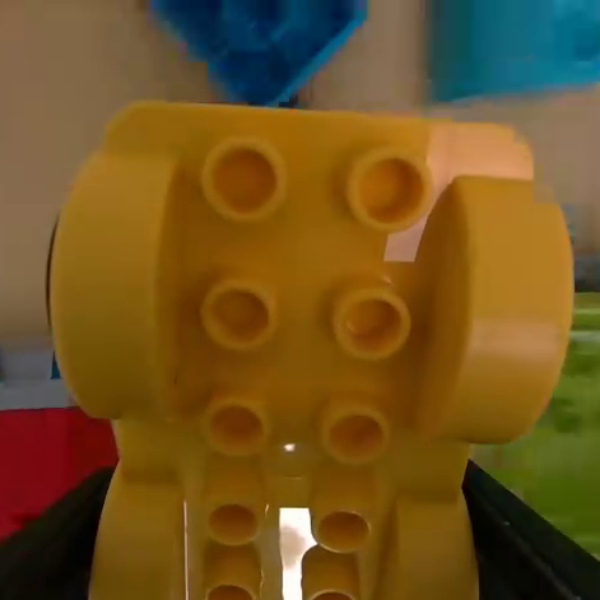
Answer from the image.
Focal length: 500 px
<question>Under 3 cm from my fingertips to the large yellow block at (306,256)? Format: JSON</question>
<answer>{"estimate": false}</answer>
